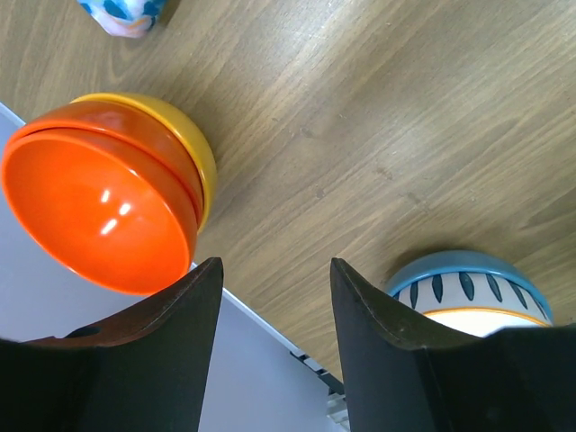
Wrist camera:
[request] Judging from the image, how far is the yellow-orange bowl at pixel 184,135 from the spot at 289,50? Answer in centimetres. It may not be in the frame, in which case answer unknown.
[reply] 8.5 cm
